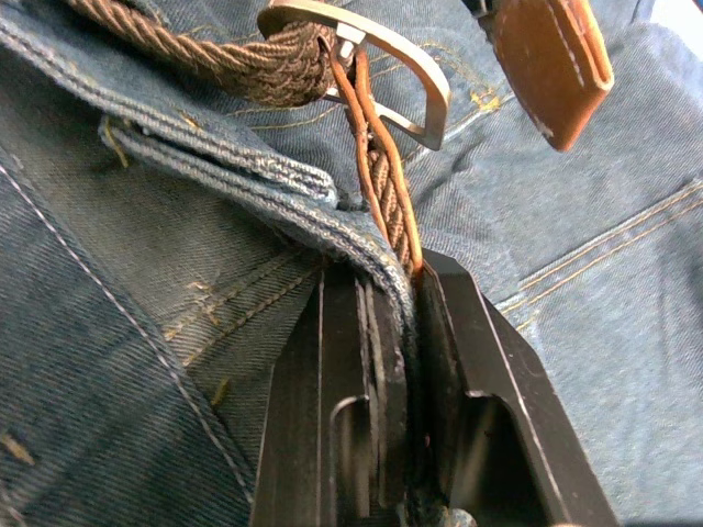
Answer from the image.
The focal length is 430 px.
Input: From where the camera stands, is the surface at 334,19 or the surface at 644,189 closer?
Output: Of the surface at 334,19 and the surface at 644,189, nearest the camera position is the surface at 334,19.
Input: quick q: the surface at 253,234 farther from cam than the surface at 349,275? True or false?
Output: True
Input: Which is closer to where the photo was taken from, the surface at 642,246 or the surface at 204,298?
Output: Between the surface at 642,246 and the surface at 204,298, the one that comes first in depth is the surface at 204,298.
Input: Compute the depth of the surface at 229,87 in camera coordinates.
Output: In camera coordinates, the surface at 229,87 has a depth of 97 mm.
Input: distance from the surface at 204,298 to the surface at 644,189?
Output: As the crow flies, the surface at 204,298 to the surface at 644,189 is 179 mm.
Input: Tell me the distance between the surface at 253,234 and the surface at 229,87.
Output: In the real scene, the surface at 253,234 and the surface at 229,87 are separated by 35 mm, point to point.
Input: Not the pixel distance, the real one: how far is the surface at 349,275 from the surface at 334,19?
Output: The vector from the surface at 349,275 to the surface at 334,19 has a length of 53 mm.
